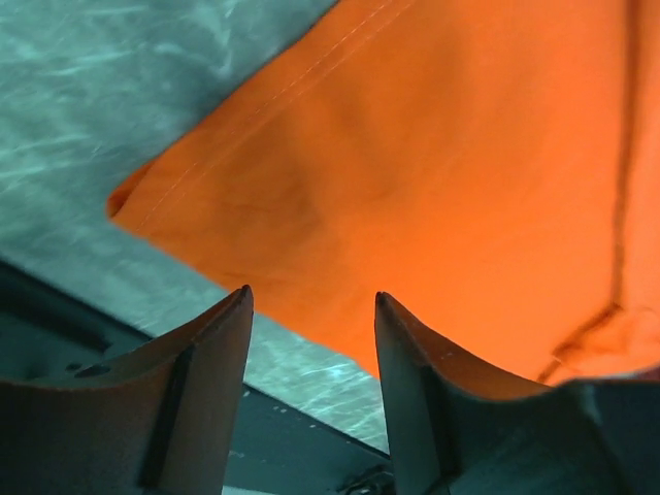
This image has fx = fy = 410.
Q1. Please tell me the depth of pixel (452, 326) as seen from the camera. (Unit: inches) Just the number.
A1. 12.3

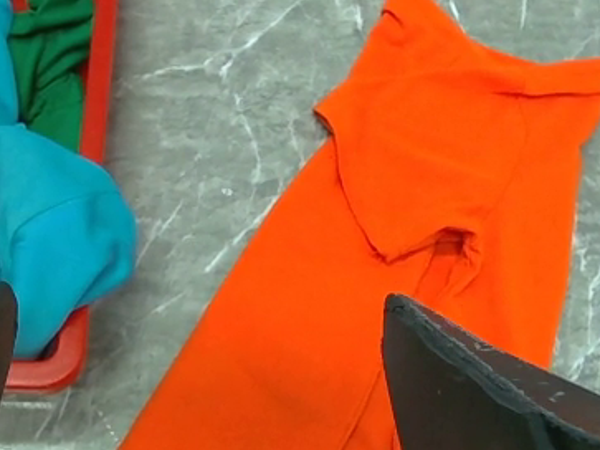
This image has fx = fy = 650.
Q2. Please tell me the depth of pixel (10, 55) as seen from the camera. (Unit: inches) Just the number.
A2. 17.4

